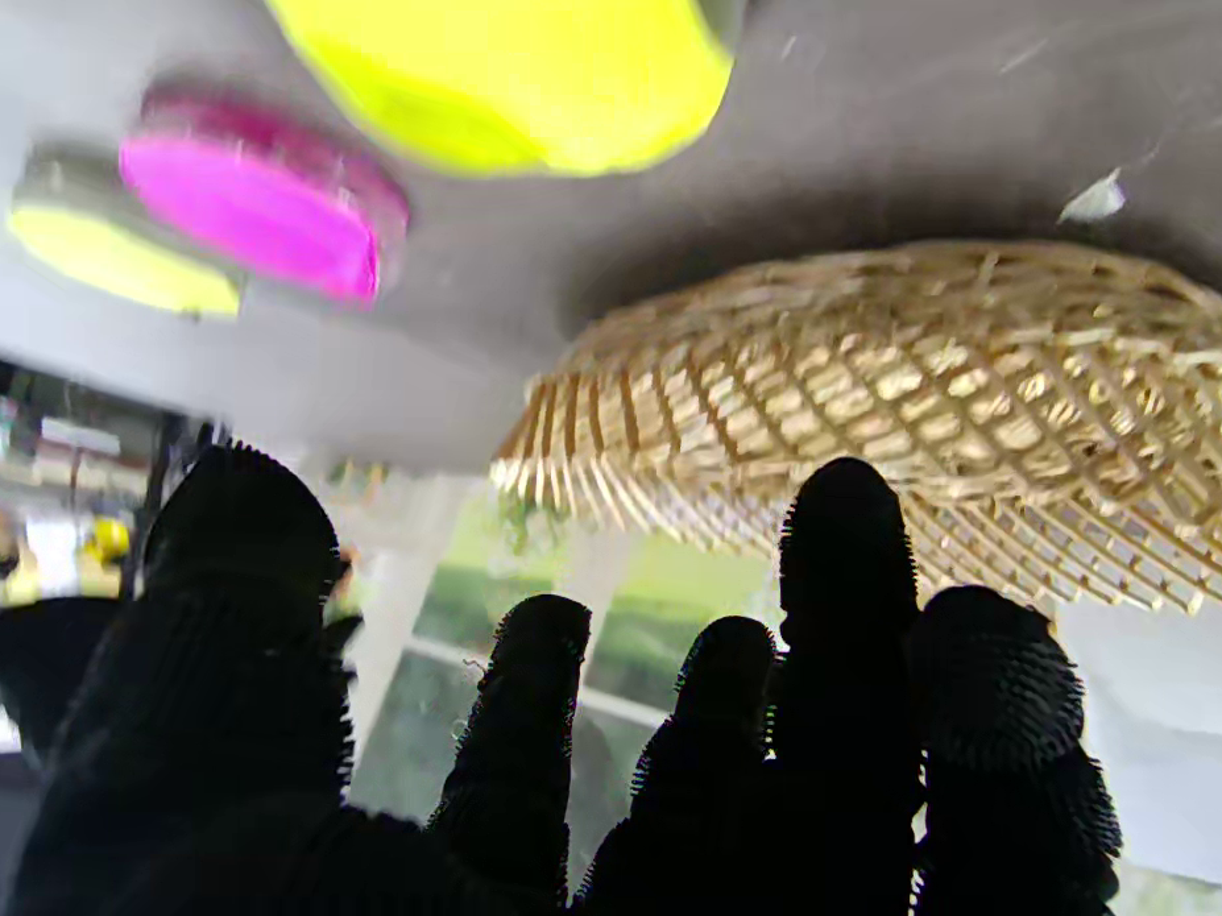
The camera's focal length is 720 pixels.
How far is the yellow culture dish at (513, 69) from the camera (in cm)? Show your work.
Real size ≈ 8.7 cm
Edge pixels: (315, 71), (729, 71)
Size in pixels = 729 − 315 = 414 px
Distance = focal length × real size ÷ size in pixels = 720 × 8.7 ÷ 414 = 15.1 cm
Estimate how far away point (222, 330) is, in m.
0.497
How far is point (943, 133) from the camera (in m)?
0.164
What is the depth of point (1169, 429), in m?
0.164
